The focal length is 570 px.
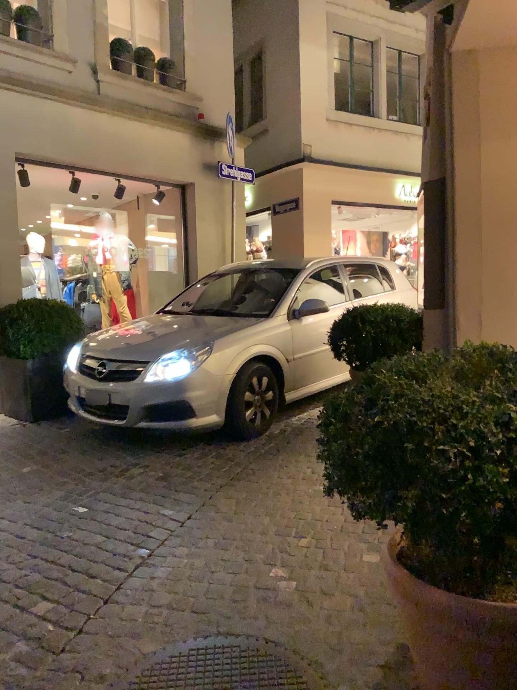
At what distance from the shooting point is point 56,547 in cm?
277

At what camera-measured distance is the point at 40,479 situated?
3.71m

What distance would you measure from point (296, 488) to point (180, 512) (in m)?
0.72

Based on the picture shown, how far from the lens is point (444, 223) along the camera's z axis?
14.2 feet

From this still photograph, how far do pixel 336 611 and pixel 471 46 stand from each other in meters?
3.90

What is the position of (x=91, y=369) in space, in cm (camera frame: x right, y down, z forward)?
(-132, 25, 455)

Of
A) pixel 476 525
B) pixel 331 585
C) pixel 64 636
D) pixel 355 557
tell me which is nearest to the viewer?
pixel 476 525

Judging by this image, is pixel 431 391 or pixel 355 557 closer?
pixel 431 391

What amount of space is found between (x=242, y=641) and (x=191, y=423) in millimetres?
2258

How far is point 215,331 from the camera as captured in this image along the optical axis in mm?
4562

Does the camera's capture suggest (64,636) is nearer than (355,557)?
Yes

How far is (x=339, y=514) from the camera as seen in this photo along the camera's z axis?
303 cm

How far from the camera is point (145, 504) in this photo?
327 cm

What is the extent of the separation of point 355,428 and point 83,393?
3.44m

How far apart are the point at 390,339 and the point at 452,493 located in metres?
3.07

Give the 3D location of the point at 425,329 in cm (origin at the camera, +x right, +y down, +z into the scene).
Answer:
(132, -7, 449)

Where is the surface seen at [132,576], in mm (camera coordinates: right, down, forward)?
(-543, 1036, 2475)

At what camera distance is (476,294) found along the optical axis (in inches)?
166

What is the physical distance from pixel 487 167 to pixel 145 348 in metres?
2.85

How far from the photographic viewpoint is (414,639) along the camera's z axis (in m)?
1.52

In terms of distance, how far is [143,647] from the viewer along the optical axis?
2014mm

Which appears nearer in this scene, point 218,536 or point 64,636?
point 64,636

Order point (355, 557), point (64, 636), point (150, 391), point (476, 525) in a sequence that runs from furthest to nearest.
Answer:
point (150, 391) > point (355, 557) > point (64, 636) > point (476, 525)
